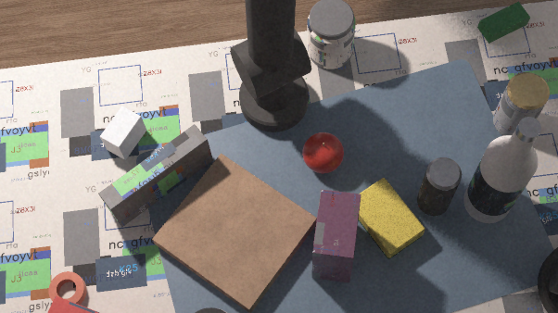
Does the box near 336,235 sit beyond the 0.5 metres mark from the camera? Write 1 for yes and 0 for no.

1

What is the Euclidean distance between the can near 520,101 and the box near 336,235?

Approx. 0.37 metres

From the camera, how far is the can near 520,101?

Approx. 1.36 metres

